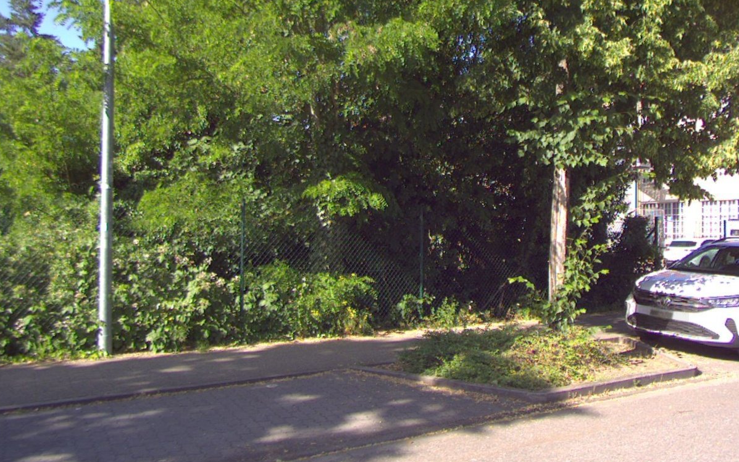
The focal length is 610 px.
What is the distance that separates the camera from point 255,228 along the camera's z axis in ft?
28.1

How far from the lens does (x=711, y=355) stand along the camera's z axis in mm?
7865

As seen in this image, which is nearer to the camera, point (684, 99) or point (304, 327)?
point (684, 99)

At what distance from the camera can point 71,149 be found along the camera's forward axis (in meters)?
10.6

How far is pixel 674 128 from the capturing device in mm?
7539

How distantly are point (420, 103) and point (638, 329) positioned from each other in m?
4.58

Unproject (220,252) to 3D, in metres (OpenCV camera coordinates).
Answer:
(-2.62, 0.37, 10.70)

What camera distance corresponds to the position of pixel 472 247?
15.8 metres

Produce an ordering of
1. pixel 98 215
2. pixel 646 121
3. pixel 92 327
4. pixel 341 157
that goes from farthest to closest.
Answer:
1. pixel 341 157
2. pixel 98 215
3. pixel 646 121
4. pixel 92 327

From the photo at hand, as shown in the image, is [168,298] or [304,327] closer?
[168,298]

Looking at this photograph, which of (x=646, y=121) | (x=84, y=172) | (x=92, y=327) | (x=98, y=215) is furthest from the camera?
(x=84, y=172)

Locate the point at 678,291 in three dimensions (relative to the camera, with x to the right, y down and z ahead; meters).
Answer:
(4.06, 0.76, 8.00)

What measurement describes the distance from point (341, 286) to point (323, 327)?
65 centimetres

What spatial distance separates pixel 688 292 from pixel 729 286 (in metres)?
0.48

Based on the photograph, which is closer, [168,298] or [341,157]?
[168,298]

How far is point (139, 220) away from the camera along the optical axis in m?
8.84

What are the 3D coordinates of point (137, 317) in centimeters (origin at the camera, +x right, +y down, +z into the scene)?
(-284, 102, 747)

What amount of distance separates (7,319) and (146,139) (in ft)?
16.6

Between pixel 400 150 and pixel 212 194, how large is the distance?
3095 millimetres

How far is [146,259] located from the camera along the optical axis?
8.56 metres

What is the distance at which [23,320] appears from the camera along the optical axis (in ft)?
22.9

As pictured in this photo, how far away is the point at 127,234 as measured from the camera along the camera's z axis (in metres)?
10.1

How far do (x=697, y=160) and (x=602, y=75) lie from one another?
68.4 inches
